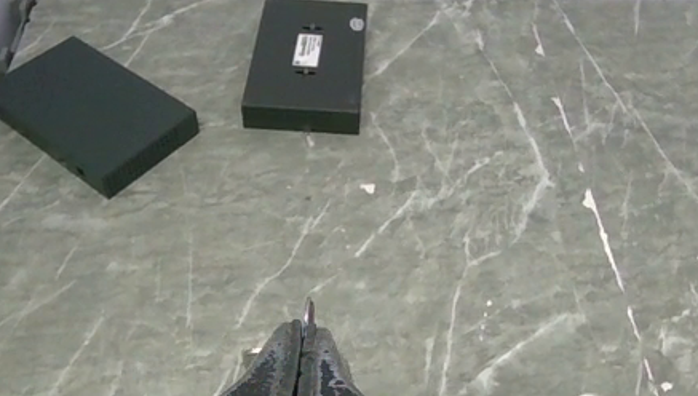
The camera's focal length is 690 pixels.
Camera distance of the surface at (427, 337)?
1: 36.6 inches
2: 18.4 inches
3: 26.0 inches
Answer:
2
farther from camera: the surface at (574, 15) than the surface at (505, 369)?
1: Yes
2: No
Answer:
1
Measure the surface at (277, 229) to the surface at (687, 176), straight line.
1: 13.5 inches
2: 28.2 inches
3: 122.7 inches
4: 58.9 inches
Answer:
1
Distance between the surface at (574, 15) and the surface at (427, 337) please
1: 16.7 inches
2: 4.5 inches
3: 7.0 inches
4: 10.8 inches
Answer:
1
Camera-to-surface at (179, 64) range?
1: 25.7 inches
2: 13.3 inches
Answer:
1
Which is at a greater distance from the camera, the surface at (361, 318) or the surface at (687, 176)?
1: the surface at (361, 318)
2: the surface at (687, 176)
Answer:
2
